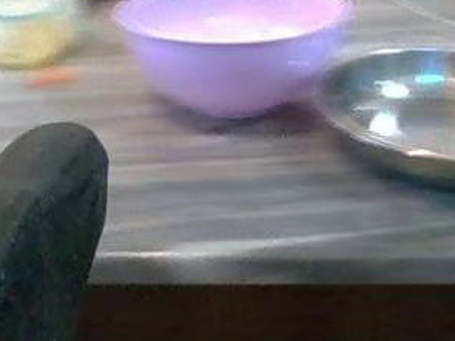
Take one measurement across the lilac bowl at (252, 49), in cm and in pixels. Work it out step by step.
Real size ≈ 12.1 cm
Opposite edges: (130, 49), (335, 49)
Size in pixels = 335 − 130 = 205 px
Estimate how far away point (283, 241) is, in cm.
28.2
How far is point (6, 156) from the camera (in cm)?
8.5
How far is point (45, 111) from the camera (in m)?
0.41
